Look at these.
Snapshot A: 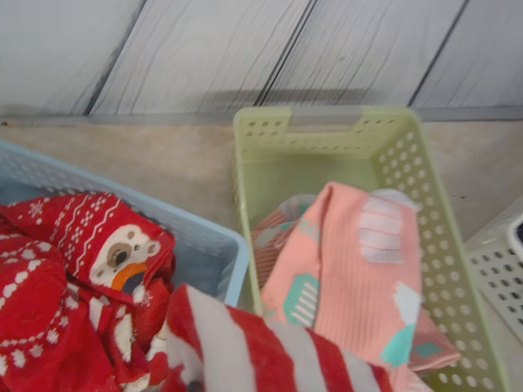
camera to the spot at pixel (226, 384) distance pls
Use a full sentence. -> From where the picture was taken, the spot at pixel (226, 384) is about 7 cm away.
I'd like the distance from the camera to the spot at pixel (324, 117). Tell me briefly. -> The depth of the spot at pixel (324, 117) is 36 cm.
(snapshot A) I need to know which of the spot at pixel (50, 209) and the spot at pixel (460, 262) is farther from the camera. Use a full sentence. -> Comparing the spot at pixel (50, 209) with the spot at pixel (460, 262), the object at greater depth is the spot at pixel (460, 262).
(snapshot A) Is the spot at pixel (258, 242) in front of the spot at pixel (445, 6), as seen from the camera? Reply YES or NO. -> YES
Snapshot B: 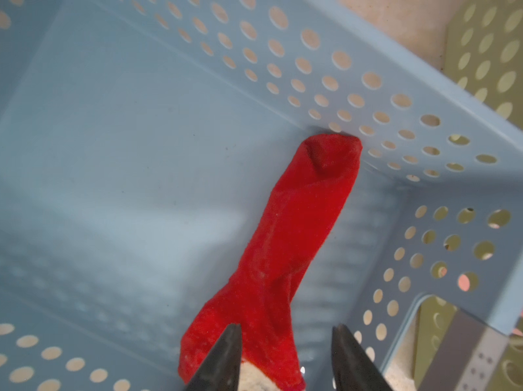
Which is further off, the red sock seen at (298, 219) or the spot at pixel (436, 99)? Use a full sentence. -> Of the two, the red sock seen at (298, 219) and the spot at pixel (436, 99), the farther is the red sock seen at (298, 219).
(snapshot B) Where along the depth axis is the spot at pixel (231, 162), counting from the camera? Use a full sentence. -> The depth at the spot at pixel (231, 162) is 16 cm.
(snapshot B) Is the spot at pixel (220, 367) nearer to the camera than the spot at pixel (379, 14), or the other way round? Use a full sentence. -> The nearer to the camera, of the spot at pixel (379, 14) and the spot at pixel (220, 367), is the spot at pixel (220, 367).
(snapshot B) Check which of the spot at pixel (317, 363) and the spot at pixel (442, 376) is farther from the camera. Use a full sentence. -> Comparing the spot at pixel (317, 363) with the spot at pixel (442, 376), the object at greater depth is the spot at pixel (317, 363).
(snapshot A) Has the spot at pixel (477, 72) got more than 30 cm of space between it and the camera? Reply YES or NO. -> YES
